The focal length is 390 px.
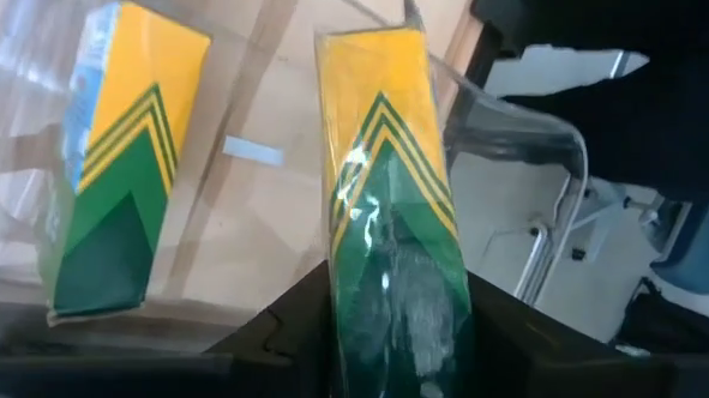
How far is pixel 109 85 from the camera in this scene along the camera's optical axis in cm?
11.4

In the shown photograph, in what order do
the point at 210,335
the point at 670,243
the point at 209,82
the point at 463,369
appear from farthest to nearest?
the point at 670,243 → the point at 210,335 → the point at 209,82 → the point at 463,369

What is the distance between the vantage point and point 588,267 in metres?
1.979

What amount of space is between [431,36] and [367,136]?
8.05 inches

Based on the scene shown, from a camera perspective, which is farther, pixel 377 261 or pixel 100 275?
pixel 100 275

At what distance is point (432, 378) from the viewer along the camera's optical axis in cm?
7.0

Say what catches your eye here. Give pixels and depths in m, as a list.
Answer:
- yellow-and-green crayon box [388,252]: 0.074 m

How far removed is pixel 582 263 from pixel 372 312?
2208mm

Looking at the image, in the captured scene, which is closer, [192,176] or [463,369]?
[463,369]

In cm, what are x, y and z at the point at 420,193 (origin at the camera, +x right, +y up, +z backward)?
(1.3, 0.1, -7.6)

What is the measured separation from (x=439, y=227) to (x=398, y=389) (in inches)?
1.21

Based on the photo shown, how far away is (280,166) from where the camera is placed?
0.229 meters

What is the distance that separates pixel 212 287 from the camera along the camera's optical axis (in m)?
0.226

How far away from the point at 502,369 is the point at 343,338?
28mm

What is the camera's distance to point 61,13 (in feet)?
0.543

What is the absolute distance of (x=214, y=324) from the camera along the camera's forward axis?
23.2 centimetres

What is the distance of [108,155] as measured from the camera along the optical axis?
119mm

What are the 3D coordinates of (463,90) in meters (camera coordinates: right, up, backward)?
(0.078, 0.077, -0.278)
